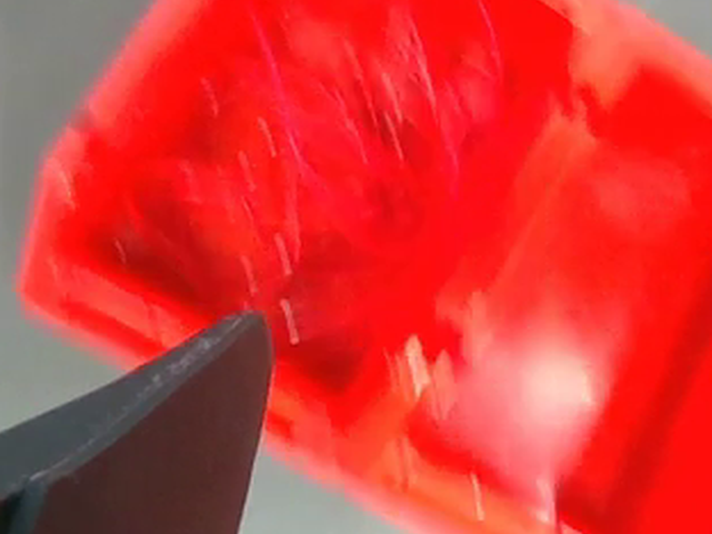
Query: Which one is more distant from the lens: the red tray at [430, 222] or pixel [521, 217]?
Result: The red tray at [430, 222], it's more distant.
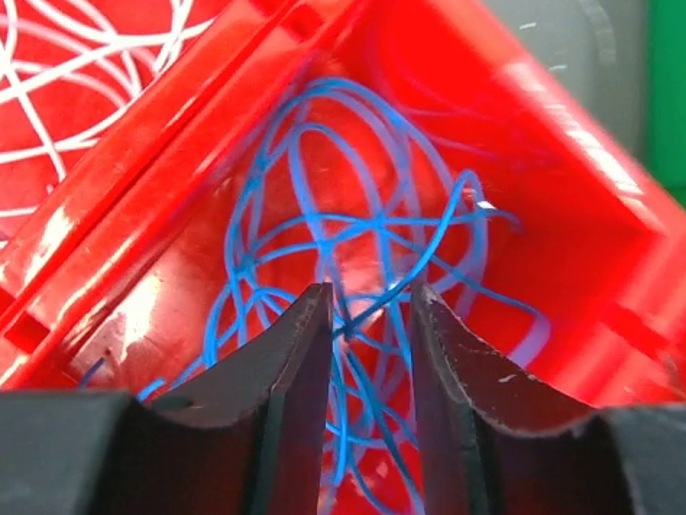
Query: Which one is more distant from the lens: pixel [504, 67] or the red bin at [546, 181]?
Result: The red bin at [546, 181], it's more distant.
